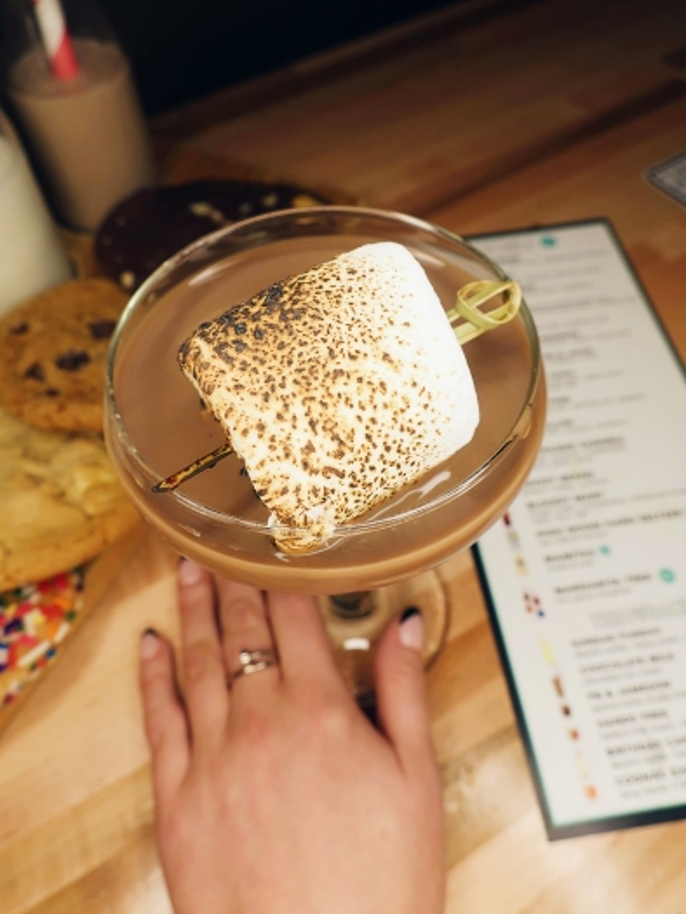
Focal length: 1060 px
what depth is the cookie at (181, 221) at 37.8 cm.
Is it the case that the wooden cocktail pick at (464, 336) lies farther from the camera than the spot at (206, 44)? No.
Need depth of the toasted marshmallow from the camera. 20.9 cm.
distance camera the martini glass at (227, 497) 23.1 cm.
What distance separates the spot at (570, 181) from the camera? 41.2 cm.
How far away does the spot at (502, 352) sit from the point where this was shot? 25.7 cm.
